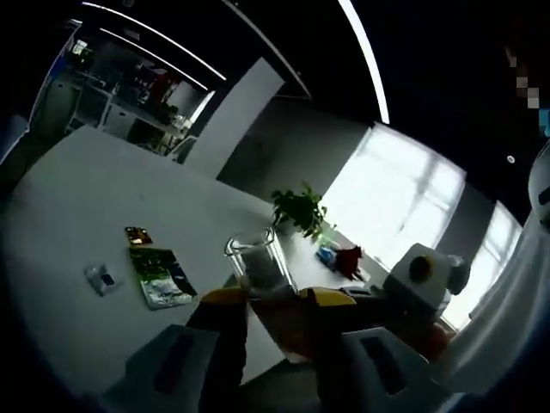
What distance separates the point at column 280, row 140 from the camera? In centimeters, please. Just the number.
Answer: 337.0
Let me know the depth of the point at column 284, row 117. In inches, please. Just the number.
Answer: 137.1
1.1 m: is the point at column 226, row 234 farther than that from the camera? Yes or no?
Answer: No.
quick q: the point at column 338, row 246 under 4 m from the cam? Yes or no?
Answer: Yes.
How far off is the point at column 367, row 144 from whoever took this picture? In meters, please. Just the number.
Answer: 2.551
